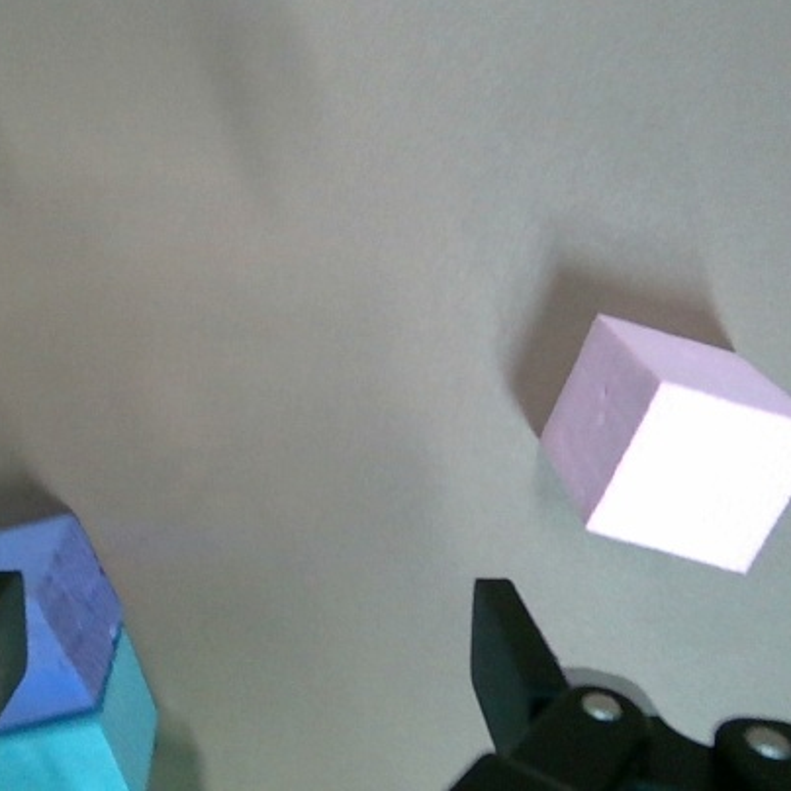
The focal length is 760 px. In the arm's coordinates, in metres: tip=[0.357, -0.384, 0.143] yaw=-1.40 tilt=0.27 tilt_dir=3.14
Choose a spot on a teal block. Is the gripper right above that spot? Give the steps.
Teal block: at (87, 741)
Where the gripper would land: (289, 351)
Gap right in the image ≈ -0.086 m
Gap up in the image ≈ -0.157 m
Image right, in the arm's axes = (cos(yaw), sin(yaw)) = (cos(-1.40), sin(-1.40)) = (0.170, -0.985)
Image up, in the arm's axes = (-sin(yaw), cos(yaw)) = (0.985, 0.170)
Move = gap right × image right + gap up × image up = -0.086 × (0.170, -0.985) + (-0.157) × (0.985, 0.170) = (-0.169, 0.058) m
New position = tip + move = (0.357, -0.384) + (-0.169, 0.058) = (0.188, -0.326) m
Distance to move = √((-0.169)² + 0.058²) = 0.179 m
Lined up (within 0.02 m)? 0.179 ≥ 0.02, so no
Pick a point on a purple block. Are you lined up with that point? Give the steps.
Purple block: at (73, 611)
Where the gripper would land: (289, 351)
Gap right in the image ≈ -0.091 m
Gap up in the image ≈ -0.105 m
Image right, in the arm's axes = (cos(yaw), sin(yaw)) = (cos(-1.40), sin(-1.40)) = (0.170, -0.985)
Image up, in the arm's axes = (-sin(yaw), cos(yaw)) = (0.985, 0.170)
Move = gap right × image right + gap up × image up = -0.091 × (0.170, -0.985) + (-0.105) × (0.985, 0.170) = (-0.119, 0.072) m
New position = tip + move = (0.357, -0.384) + (-0.119, 0.072) = (0.238, -0.312) m
Distance to move = √((-0.119)² + 0.072²) = 0.139 m
Lined up (within 0.02 m)? 0.139 ≥ 0.02, so no
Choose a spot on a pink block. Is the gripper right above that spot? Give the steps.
Pink block: at (682, 468)
Where the gripper would land: (289, 351)
Gap right in the image ≈ 0.132 m
Gap up in the image ≈ -0.017 m
Image right, in the arm's axes = (cos(yaw), sin(yaw)) = (cos(-1.40), sin(-1.40)) = (0.170, -0.985)
Image up, in the arm's axes = (-sin(yaw), cos(yaw)) = (0.985, 0.170)
Move = gap right × image right + gap up × image up = 0.132 × (0.170, -0.985) + (-0.017) × (0.985, 0.170) = (0.006, -0.133) m
New position = tip + move = (0.357, -0.384) + (0.006, -0.133) = (0.363, -0.517) m
Distance to move = √(0.006² + (-0.133)²) = 0.133 m
Lined up (within 0.02 m)? 0.133 ≥ 0.02, so no
